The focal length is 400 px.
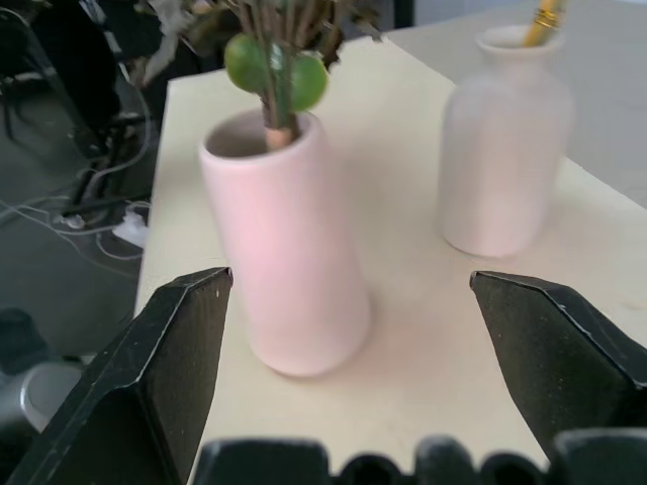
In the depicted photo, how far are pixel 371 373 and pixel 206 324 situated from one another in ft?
0.53

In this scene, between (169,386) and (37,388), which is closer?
(169,386)

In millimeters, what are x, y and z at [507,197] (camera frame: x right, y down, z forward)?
(121, -28, 254)

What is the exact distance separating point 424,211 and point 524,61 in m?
0.14

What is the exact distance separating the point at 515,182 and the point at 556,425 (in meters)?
0.20

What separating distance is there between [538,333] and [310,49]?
14.3 cm

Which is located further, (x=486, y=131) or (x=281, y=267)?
(x=486, y=131)

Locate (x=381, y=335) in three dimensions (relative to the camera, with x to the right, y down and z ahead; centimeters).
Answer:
(3.8, 5.7, 24.3)

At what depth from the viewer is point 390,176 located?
0.37 meters

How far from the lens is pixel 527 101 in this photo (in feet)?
0.72

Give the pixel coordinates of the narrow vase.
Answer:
(502, 152)

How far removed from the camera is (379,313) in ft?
0.84

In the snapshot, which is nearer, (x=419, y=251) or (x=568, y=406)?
(x=568, y=406)

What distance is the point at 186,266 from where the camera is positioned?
321 millimetres

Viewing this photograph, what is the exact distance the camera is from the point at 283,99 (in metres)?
0.18

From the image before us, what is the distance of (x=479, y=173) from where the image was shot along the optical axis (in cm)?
25.4

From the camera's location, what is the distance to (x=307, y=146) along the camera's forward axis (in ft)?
0.53

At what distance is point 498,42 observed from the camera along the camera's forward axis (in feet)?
0.75
